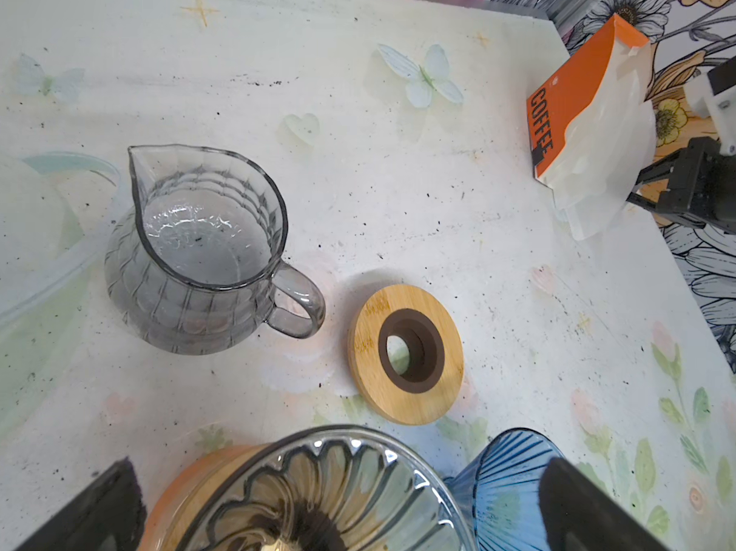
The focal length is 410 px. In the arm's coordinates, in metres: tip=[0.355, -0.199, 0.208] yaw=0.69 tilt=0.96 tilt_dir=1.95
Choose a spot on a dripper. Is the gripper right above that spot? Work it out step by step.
Dripper: pixel (392, 525)
Going straight down, the gripper lands at: (280, 479)
Error right in the image ≈ 0.050 m
Error up in the image ≈ -0.017 m
Image right, in the arm's axes = (cos(yaw), sin(yaw)) = (cos(0.69), sin(0.69)) = (0.771, 0.637)
Image up, in the arm's axes = (-sin(yaw), cos(yaw)) = (-0.637, 0.771)
Move = error right × image right + error up × image up = 0.050 × (0.771, 0.637) + (-0.017) × (-0.637, 0.771) = (0.049, 0.019) m
Goal = tip + move = (0.355, -0.199) + (0.049, 0.019) = (0.404, -0.180) m
Length of the move = √(0.049² + 0.019²) = 0.053 m
Lined up (within 0.02 m)? 0.053 ≥ 0.02, so no
